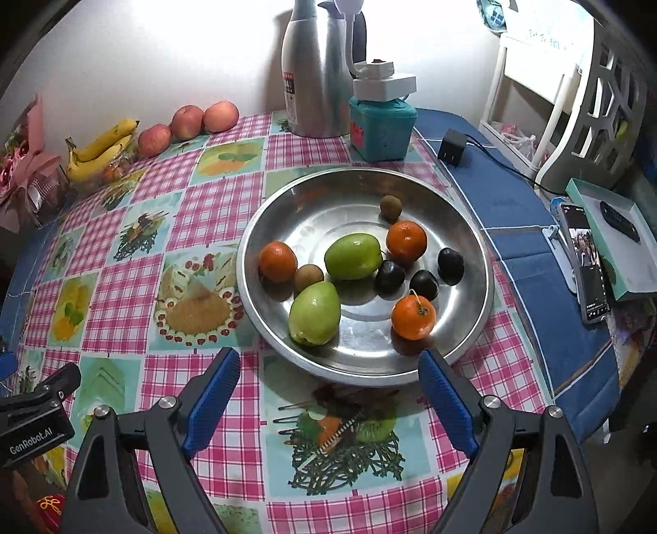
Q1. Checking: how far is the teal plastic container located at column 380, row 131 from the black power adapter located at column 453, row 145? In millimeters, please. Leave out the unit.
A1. 126

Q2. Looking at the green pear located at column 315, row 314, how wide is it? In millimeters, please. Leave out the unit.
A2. 38

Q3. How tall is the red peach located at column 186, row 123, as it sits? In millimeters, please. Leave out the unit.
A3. 62

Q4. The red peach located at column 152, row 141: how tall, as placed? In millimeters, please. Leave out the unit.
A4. 56

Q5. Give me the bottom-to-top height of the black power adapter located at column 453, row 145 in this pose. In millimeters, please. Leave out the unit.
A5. 38

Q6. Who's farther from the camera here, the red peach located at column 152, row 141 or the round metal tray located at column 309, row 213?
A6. red peach

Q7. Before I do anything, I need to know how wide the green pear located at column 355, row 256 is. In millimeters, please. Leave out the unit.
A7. 48

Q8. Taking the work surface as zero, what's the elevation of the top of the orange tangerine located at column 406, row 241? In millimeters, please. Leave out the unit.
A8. 35

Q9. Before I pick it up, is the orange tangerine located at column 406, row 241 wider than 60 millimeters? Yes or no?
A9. No.

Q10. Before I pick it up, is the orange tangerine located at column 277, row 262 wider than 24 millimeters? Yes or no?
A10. Yes.

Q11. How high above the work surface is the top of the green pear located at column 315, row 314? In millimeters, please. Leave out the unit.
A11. 35

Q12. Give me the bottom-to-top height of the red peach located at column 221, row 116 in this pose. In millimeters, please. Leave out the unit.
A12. 54

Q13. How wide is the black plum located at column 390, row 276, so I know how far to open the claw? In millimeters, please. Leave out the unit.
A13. 24

